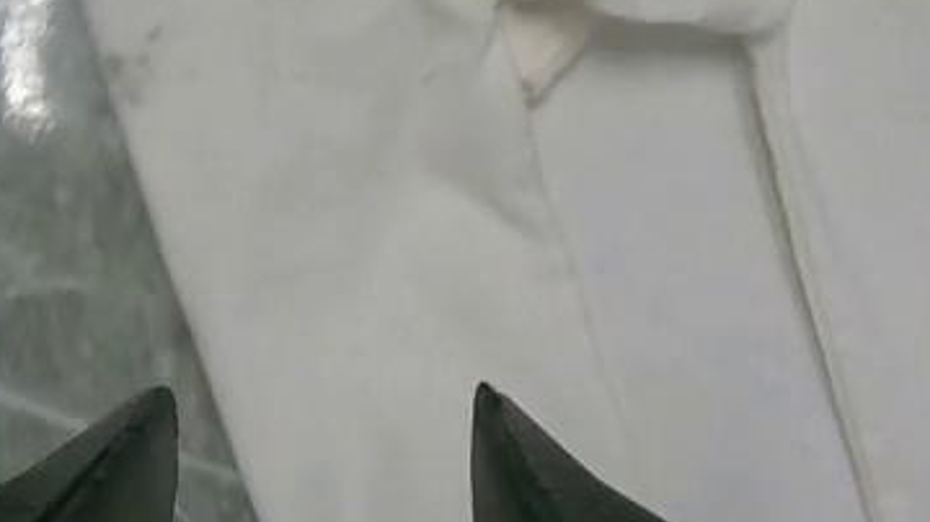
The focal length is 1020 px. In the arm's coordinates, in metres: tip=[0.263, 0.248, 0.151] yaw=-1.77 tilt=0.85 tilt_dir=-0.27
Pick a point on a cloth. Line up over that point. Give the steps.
Cloth: pixel (579, 37)
Spot straight below the gripper: (305, 338)
Offset right in the image ≈ 0.077 m
Offset up in the image ≈ 0.085 m
Image right, in the arm's axes = (cos(yaw), sin(yaw)) = (cos(-1.77), sin(-1.77)) = (-0.198, -0.980)
Image up, in the arm's axes = (-sin(yaw), cos(yaw)) = (0.980, -0.198)
Move = offset right · image right + offset up · image up = 0.077 · (-0.198, -0.980) + 0.085 · (0.980, -0.198) = (0.068, -0.092) m
Goal = tip + move = (0.263, 0.248) + (0.068, -0.092) = (0.331, 0.156) m
Length of the move = √(0.068² + (-0.092)²) = 0.114 m
Lined up already (within 0.02 m)? 0.114 ≥ 0.02, so no
